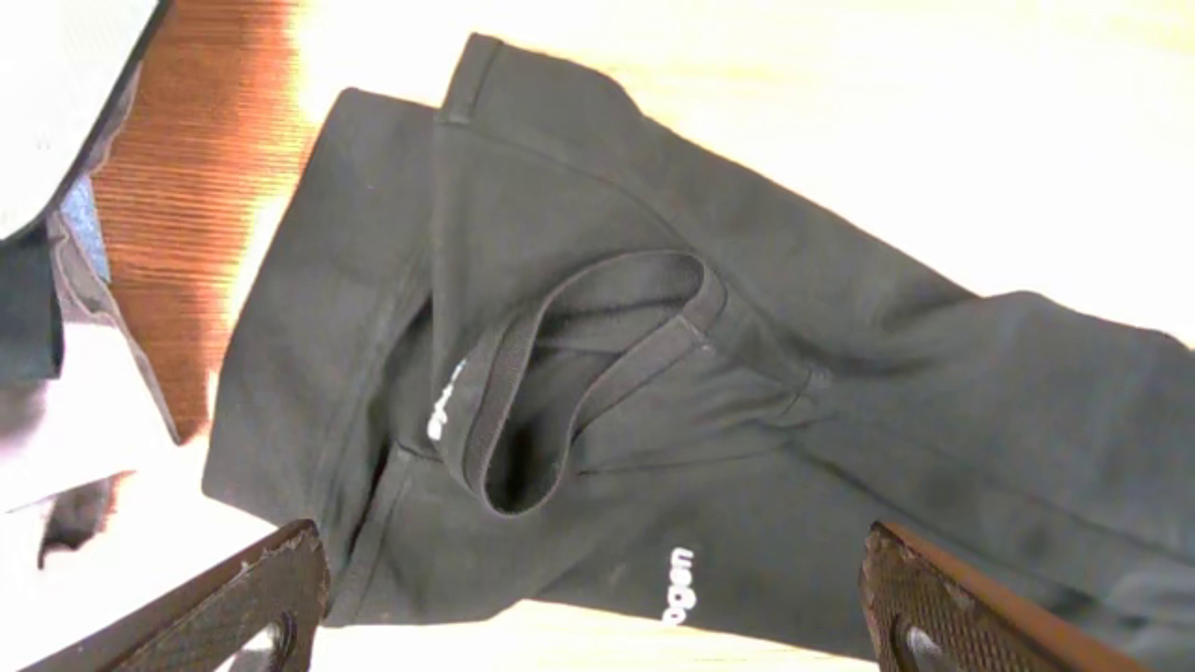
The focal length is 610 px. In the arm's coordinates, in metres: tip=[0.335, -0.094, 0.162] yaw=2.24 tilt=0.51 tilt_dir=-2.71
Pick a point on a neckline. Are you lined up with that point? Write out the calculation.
Neckline: pixel (581, 364)
Spot straight below the gripper: (546, 431)
Gap right in the picture ≈ 0.015 m
Gap up in the picture ≈ 0.028 m
Picture right, in the arm's axes = (cos(yaw), sin(yaw)) = (cos(2.24), sin(2.24)) = (-0.620, 0.784)
Picture up, in the arm's axes = (-sin(yaw), cos(yaw)) = (-0.784, -0.620)
Move = gap right × picture right + gap up × picture up = 0.015 × (-0.620, 0.784) + 0.028 × (-0.784, -0.620) = (-0.031, -0.006) m
Goal = tip + move = (0.335, -0.094) + (-0.031, -0.006) = (0.304, -0.100) m
Distance to move = √((-0.031)² + (-0.006)²) = 0.032 m
Lined up (within 0.02 m)? 0.032 ≥ 0.02, so no
